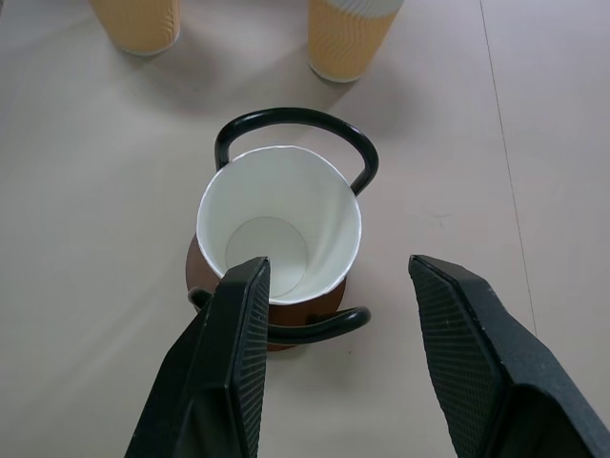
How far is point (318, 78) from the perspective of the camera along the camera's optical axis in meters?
0.29

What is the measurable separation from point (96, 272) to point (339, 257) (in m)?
0.15

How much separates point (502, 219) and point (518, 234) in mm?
17

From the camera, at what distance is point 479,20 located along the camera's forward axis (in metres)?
0.35

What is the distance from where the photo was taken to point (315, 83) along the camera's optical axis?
0.29 m

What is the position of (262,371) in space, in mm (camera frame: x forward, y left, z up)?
(78, 8, -30)

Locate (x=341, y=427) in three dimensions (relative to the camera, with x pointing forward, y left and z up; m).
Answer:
(0.214, -0.024, -0.114)

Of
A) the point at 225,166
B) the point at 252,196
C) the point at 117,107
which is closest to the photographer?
the point at 225,166

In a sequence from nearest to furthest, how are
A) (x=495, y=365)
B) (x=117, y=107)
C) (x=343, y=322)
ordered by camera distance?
1. (x=495, y=365)
2. (x=343, y=322)
3. (x=117, y=107)

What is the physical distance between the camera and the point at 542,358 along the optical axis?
0.200ft

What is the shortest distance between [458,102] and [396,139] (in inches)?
2.86

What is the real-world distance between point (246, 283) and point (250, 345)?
14mm

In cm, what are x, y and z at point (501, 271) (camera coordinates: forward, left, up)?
(27.6, -14.9, -3.1)

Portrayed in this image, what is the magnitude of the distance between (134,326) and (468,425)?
0.20 m

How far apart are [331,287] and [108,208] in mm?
154

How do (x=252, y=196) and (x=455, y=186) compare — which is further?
(x=455, y=186)

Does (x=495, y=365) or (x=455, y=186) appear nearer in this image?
(x=495, y=365)

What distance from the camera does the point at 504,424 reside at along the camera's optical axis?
0.198 feet

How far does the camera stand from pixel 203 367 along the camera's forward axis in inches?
2.41

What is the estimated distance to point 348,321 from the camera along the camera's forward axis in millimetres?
132

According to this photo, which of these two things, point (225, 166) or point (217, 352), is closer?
point (217, 352)

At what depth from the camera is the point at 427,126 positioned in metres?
0.30

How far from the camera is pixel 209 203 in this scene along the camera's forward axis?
0.569 ft
